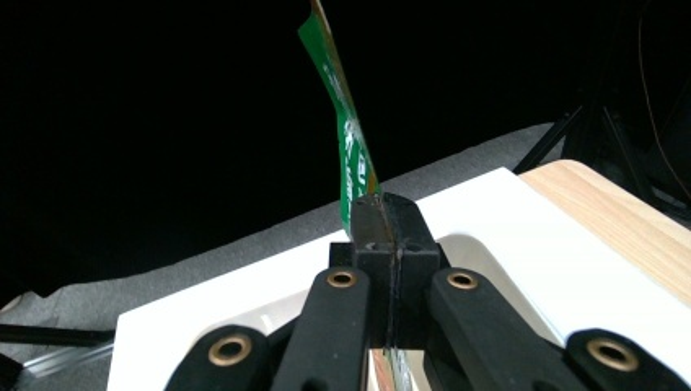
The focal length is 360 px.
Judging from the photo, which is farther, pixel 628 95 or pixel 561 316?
pixel 628 95

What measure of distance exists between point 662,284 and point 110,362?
1447 mm

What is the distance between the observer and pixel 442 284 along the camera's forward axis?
7.0 centimetres

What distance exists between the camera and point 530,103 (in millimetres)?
1249

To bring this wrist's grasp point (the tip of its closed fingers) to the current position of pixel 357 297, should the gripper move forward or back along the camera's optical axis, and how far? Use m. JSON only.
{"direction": "back", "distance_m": 0.047}

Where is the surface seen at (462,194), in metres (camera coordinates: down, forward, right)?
(-0.001, 0.447, 0.148)

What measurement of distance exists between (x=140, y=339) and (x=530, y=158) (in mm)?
1353

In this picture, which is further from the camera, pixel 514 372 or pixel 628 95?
pixel 628 95

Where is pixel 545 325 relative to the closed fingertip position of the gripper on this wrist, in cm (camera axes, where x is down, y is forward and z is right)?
(7.4, 10.7, 11.6)

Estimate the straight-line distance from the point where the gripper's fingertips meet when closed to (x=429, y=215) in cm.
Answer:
33.3

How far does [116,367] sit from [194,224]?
80.0 cm

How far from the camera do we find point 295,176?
3.633 feet

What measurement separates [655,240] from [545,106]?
105.2 centimetres

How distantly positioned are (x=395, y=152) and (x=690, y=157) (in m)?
0.894

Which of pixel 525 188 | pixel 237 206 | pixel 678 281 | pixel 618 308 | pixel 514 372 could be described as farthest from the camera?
pixel 237 206

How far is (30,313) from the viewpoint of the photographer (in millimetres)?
1348

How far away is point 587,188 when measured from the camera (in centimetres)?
44.6

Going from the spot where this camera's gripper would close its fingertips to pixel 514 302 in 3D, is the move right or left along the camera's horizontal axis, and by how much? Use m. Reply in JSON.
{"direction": "right", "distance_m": 0.109}

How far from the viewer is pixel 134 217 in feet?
3.399

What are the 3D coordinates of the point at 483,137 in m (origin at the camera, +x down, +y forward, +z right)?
(-0.210, 1.289, 0.504)

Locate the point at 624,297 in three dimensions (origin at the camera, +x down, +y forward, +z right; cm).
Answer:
(9.1, 31.2, 24.9)

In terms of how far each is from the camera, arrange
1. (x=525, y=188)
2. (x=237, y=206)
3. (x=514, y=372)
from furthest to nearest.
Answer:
(x=237, y=206) → (x=525, y=188) → (x=514, y=372)

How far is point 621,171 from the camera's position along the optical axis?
1.243m

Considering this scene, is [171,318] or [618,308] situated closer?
[618,308]

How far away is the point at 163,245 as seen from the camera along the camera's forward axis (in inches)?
44.63

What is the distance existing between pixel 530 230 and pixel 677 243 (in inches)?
5.69

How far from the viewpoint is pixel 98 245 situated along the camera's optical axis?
1067 mm
